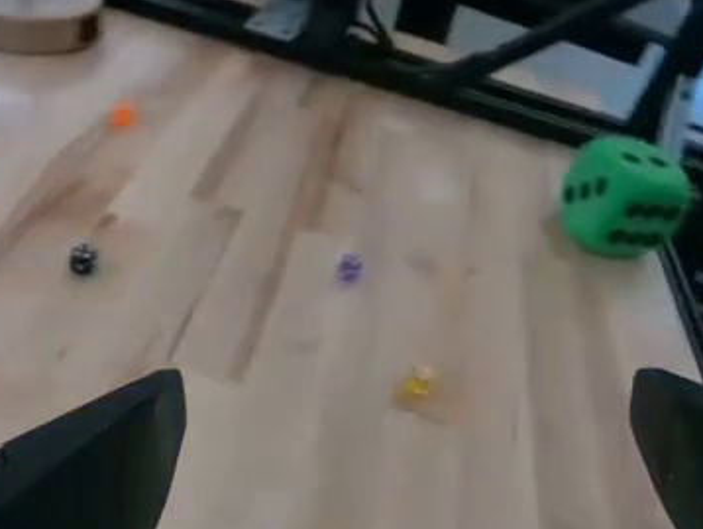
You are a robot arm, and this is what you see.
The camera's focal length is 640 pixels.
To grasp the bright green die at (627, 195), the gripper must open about 10.5 centimeters.
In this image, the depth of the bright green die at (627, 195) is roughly 52.3 centimeters.
